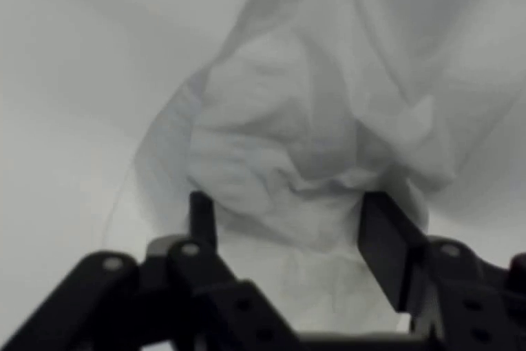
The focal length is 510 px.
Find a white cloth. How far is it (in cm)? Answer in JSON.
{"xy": [408, 11], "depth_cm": 14.8}
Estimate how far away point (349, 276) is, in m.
0.166
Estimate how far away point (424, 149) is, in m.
0.150
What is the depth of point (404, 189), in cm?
15.4
